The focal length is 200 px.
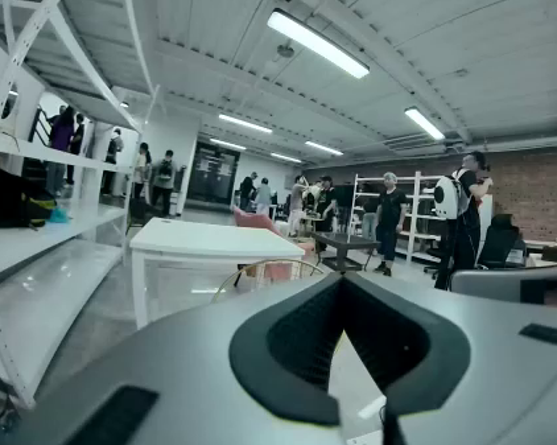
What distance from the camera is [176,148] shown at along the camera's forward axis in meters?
4.984

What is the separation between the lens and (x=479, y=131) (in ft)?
7.577

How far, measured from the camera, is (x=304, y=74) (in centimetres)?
244.9

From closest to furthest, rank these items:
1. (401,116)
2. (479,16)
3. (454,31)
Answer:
(479,16)
(454,31)
(401,116)

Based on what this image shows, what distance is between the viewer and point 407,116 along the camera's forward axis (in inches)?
110.33

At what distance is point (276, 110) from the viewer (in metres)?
3.988

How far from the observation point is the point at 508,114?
1.488 m

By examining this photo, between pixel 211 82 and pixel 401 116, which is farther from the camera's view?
pixel 211 82

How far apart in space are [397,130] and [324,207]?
2.402 meters

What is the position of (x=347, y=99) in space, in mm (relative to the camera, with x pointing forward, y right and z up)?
(2847, 1114, 2109)

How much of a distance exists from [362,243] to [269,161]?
4.510 meters

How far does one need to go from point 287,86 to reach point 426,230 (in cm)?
423.9

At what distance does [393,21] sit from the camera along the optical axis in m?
1.066

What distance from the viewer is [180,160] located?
16.758 ft

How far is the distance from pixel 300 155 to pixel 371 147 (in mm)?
2040

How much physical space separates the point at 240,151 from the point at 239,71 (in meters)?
2.969

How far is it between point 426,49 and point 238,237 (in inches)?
102.87

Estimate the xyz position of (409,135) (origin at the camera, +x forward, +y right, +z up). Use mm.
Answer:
(3509, 2903, 1903)

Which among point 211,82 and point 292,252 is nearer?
point 292,252

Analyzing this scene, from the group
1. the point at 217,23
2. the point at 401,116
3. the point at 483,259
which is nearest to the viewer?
the point at 483,259

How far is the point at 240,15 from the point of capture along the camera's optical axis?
60.74 inches

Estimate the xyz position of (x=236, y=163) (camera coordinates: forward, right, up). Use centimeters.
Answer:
(574.9, -125.1, 167.0)

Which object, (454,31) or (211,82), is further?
(211,82)
